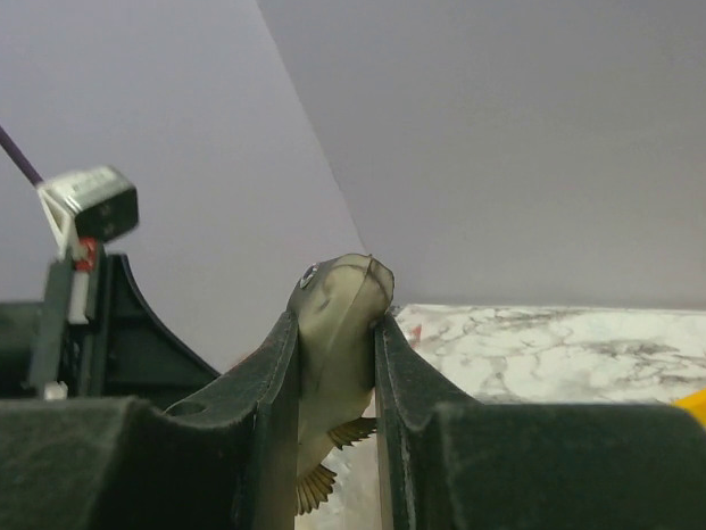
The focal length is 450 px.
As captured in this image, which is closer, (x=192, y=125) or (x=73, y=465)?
(x=73, y=465)

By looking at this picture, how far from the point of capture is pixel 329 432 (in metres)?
0.154

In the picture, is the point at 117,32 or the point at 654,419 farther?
the point at 117,32

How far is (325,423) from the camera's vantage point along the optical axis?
0.492ft

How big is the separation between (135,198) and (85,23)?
1.303ft

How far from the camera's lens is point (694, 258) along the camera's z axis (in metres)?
0.524

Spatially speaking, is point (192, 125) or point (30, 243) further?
point (192, 125)

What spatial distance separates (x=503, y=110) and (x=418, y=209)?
0.215 m

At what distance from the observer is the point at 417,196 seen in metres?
0.727

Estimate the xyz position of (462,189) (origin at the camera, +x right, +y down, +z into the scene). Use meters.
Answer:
(0.164, -0.114, 0.669)

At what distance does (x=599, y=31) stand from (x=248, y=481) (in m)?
0.563

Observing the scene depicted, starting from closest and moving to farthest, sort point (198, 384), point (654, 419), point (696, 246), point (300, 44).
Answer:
point (654, 419) → point (198, 384) → point (696, 246) → point (300, 44)

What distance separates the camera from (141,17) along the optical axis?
580mm

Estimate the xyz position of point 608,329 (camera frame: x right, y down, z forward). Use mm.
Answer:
(337, 85, 577)

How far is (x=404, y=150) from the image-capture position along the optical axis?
69.6 cm

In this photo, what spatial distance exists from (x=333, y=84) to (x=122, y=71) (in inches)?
11.96

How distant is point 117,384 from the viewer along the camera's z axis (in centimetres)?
21.5

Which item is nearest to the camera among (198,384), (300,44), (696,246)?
(198,384)

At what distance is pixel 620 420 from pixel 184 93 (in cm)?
68.3

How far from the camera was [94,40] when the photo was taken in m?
0.539

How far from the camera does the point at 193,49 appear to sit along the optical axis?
630 mm

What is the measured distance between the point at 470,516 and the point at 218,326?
0.639 m

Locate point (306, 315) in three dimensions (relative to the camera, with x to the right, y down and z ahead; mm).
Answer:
(-15, 16, 141)
